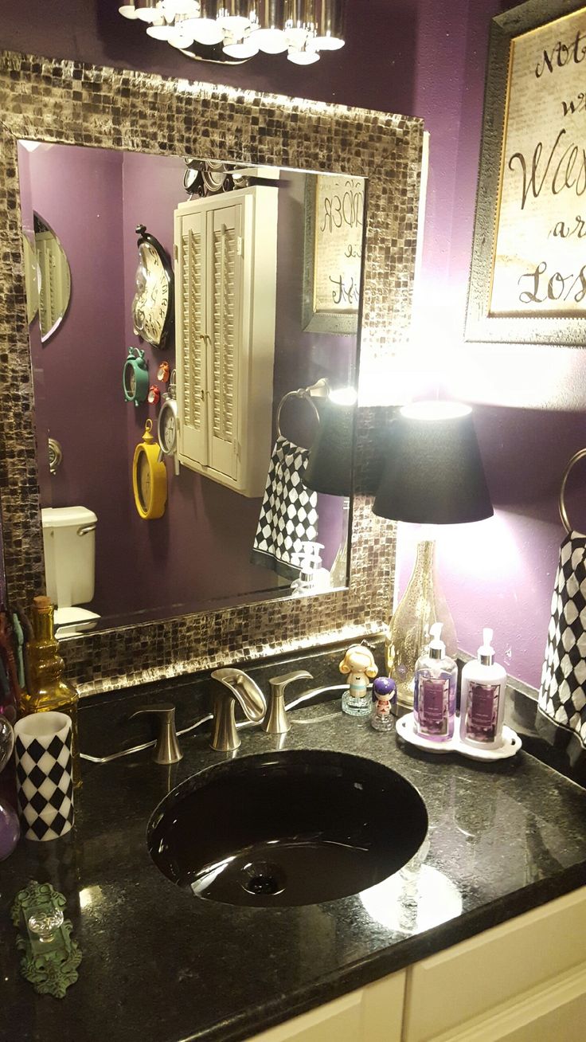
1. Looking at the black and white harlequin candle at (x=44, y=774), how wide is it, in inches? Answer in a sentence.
To fit around the black and white harlequin candle at (x=44, y=774), the fingers should spread 2.7 inches.
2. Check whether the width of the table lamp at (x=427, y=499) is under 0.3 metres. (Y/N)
Y
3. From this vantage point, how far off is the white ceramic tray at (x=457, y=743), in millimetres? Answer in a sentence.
Seen from the camera, the white ceramic tray at (x=457, y=743) lies at a depth of 1708 millimetres.
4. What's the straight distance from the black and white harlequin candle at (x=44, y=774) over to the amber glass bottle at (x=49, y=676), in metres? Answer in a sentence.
distance from the black and white harlequin candle at (x=44, y=774) to the amber glass bottle at (x=49, y=676) is roughly 0.134 metres
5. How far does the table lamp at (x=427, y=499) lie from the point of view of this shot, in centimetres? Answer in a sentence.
From where the picture was taken, the table lamp at (x=427, y=499) is about 168.2 centimetres away.
